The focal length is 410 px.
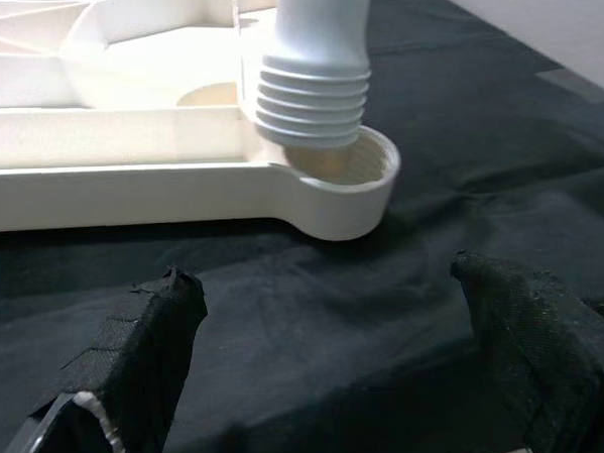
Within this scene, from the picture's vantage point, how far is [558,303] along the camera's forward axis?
0.07 m

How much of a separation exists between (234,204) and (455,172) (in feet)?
0.50

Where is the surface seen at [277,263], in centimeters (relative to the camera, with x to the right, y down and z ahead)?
(-1.2, 1.9, 21.1)

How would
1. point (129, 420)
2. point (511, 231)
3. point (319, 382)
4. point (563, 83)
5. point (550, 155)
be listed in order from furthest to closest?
1. point (563, 83)
2. point (550, 155)
3. point (511, 231)
4. point (319, 382)
5. point (129, 420)

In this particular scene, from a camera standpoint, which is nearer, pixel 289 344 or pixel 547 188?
pixel 289 344

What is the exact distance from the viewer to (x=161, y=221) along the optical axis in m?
0.22

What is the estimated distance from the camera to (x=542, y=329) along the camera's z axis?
0.231 ft

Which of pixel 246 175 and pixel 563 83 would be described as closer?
pixel 246 175

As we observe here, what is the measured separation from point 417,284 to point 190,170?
0.409 feet

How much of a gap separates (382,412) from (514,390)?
3.90 inches

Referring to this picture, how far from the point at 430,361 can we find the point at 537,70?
1.171ft

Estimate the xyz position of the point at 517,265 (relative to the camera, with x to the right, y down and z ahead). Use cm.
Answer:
(4.5, 0.8, 8.5)

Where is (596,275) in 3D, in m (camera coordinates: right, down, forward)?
(0.157, 0.026, 0.219)

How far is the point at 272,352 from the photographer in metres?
0.18

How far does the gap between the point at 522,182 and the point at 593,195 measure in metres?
0.04

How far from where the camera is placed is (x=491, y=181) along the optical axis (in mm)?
271

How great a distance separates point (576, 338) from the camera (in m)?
0.06

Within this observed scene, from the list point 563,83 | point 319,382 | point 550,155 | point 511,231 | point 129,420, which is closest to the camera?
point 129,420

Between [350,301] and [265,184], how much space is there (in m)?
0.07

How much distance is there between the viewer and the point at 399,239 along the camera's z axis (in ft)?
0.75

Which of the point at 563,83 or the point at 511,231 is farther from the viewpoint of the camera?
the point at 563,83

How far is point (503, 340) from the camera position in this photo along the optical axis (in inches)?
3.22

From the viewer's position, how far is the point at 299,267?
8.28 inches
